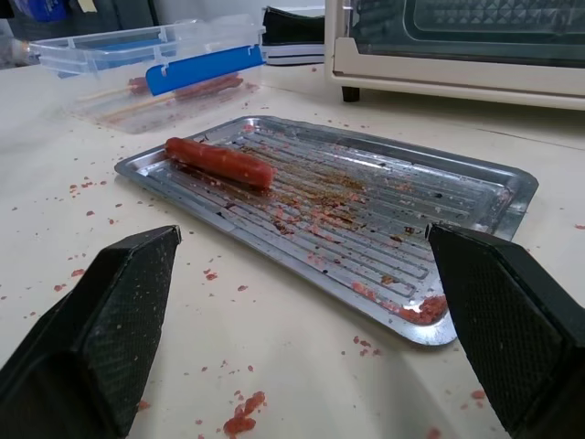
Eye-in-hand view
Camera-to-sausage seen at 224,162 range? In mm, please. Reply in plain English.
Relative to the camera, the sausage seen at 224,162 sits at a depth of 226 mm.
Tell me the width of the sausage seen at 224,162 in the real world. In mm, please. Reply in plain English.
The span of the sausage seen at 224,162 from edge to edge is 16 mm.
